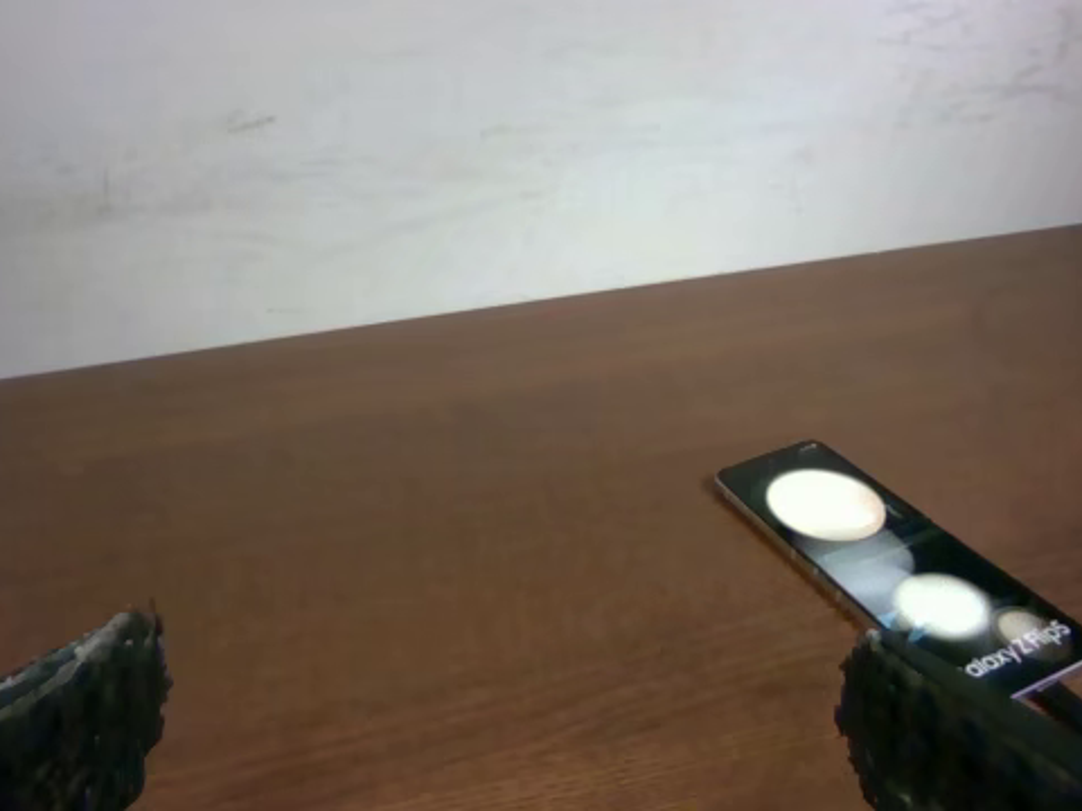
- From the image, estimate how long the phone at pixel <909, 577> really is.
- 16.5 centimeters.
